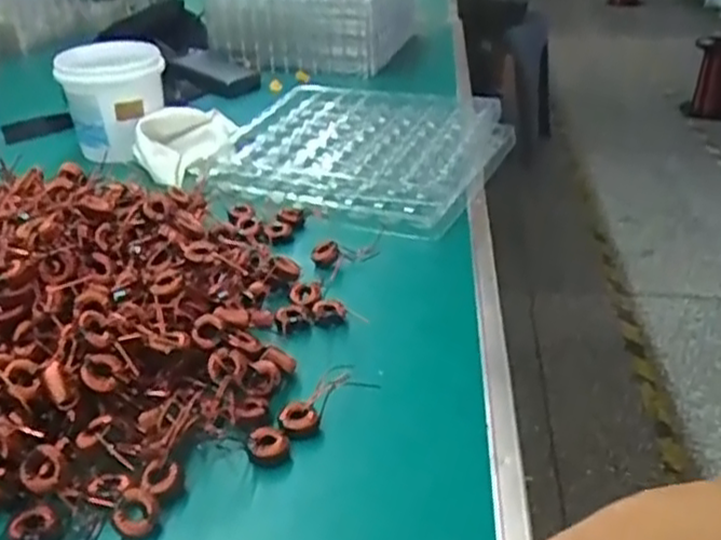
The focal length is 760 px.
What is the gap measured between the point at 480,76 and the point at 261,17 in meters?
1.311

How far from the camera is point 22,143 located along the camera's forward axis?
1.003 meters

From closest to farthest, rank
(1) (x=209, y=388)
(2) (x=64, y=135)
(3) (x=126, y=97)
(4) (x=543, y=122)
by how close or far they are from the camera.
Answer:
(1) (x=209, y=388) < (3) (x=126, y=97) < (2) (x=64, y=135) < (4) (x=543, y=122)

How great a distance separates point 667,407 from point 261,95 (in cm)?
104.3

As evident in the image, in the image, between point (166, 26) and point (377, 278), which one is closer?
point (377, 278)

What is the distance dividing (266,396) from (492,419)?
0.157 metres

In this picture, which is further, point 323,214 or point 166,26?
point 166,26

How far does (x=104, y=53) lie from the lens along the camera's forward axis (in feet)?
2.994

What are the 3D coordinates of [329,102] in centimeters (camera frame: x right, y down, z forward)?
(-4.1, -22.1, 100.4)

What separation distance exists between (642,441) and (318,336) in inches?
42.57

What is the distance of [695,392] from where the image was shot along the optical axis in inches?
63.38

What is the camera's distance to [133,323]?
0.515 meters

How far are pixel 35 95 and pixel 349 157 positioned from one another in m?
0.743

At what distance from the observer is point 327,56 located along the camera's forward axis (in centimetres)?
117.6

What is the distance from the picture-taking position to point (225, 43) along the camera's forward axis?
4.029 ft

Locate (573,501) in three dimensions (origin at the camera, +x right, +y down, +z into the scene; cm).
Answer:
(36.4, 39.5, 130.0)

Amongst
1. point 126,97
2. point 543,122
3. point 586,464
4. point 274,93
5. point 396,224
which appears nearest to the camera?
point 396,224

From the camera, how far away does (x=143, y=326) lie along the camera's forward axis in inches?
20.29

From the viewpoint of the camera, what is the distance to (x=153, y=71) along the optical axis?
0.906 metres

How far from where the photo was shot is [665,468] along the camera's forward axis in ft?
4.709

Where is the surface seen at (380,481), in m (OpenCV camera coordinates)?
(0.014, 0.149, 0.538)

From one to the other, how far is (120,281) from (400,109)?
0.512 metres

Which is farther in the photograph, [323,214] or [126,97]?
[126,97]
